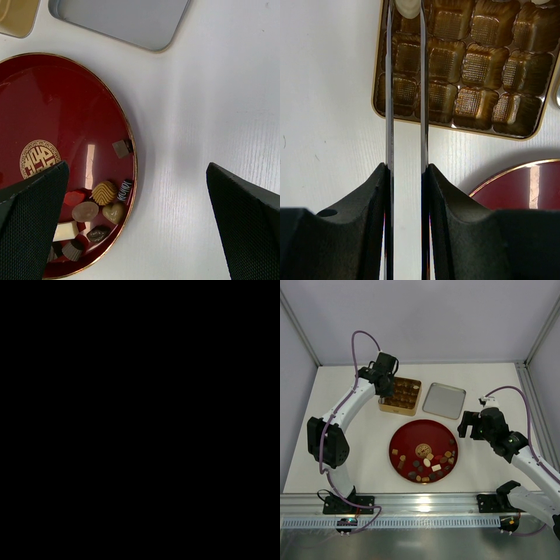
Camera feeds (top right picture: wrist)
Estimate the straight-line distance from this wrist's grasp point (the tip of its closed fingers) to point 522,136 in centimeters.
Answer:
15.4

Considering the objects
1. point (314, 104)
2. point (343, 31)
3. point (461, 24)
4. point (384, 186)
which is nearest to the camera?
point (384, 186)

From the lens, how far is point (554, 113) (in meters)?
0.29

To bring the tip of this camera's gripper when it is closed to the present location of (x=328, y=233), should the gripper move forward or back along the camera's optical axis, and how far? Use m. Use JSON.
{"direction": "back", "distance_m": 0.105}

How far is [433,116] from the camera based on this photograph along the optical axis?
274mm

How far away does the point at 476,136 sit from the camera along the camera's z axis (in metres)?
0.30

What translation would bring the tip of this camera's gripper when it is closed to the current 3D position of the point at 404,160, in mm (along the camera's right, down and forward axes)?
(-13, 10, 171)

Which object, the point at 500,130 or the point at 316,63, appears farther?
the point at 316,63

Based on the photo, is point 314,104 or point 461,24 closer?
point 461,24

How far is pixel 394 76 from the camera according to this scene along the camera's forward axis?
11.16 inches

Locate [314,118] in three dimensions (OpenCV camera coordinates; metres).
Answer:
(-0.149, -0.030, 0.316)

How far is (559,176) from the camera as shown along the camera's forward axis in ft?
1.00

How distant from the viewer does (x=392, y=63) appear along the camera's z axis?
0.880 feet

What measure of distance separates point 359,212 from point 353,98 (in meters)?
0.26

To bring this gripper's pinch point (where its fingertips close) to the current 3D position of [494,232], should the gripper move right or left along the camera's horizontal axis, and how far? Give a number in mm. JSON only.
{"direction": "right", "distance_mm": 21}

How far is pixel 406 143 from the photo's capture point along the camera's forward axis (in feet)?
1.03

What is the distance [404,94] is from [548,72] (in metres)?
0.16

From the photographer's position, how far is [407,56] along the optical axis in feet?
0.91

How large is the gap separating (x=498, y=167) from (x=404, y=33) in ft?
0.68

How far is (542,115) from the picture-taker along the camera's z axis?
0.775 ft

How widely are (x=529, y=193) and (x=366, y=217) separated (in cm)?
29.8

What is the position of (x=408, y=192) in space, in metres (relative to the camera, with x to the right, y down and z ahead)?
(-0.017, 0.076, 0.331)

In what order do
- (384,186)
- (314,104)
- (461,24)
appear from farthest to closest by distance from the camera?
(314,104)
(461,24)
(384,186)

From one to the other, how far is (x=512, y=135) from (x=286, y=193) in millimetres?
334

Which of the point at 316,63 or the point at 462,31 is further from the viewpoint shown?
the point at 316,63

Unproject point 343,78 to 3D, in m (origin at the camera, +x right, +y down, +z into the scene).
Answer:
(-0.102, -0.082, 0.300)

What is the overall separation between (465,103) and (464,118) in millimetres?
19
